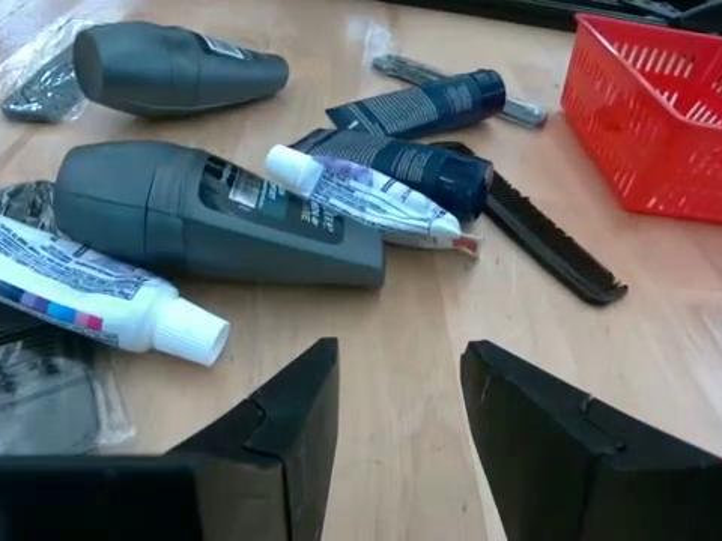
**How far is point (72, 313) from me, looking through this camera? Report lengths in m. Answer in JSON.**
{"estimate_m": 0.139}

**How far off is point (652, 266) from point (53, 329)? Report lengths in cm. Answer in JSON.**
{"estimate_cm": 24.6}

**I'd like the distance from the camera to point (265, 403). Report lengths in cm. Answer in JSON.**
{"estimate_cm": 7.4}

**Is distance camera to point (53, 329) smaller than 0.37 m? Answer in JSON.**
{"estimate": true}

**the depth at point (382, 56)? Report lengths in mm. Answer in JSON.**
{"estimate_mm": 358}

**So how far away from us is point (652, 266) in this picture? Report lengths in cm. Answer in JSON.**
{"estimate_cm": 23.1}

